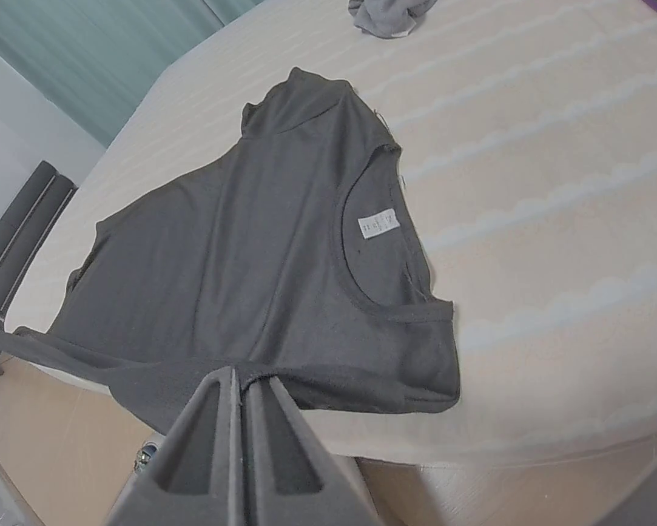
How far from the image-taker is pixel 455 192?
0.256 metres

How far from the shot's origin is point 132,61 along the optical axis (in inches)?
59.71

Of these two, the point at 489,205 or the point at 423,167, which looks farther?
the point at 423,167

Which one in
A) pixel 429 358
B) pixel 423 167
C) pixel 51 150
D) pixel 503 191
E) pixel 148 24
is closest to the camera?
pixel 429 358

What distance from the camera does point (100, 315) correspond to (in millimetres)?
375

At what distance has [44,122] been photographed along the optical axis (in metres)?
1.608

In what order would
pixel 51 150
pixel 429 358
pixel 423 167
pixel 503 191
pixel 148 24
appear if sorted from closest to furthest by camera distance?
pixel 429 358 < pixel 503 191 < pixel 423 167 < pixel 148 24 < pixel 51 150

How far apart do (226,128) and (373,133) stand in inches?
12.25

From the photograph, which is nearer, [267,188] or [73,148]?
[267,188]

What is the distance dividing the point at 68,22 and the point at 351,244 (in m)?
2.417

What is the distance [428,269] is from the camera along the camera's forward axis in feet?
0.748

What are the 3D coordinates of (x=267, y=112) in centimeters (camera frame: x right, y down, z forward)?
(-8.5, -23.0, 44.2)

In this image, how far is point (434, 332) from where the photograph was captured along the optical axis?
0.670 ft

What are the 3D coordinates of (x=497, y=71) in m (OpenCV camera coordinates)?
(0.190, -0.187, 0.289)

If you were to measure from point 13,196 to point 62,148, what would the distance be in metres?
0.588

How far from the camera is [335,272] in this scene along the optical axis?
0.260 meters

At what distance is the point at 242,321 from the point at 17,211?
238.5cm

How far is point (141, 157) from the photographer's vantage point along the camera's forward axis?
26.03 inches

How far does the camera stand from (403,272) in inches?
9.31

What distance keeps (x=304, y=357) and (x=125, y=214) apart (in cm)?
48.7

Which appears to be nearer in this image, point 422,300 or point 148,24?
point 422,300

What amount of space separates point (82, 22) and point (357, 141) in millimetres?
2249

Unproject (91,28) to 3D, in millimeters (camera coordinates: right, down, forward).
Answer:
(-1436, -1494, 1259)
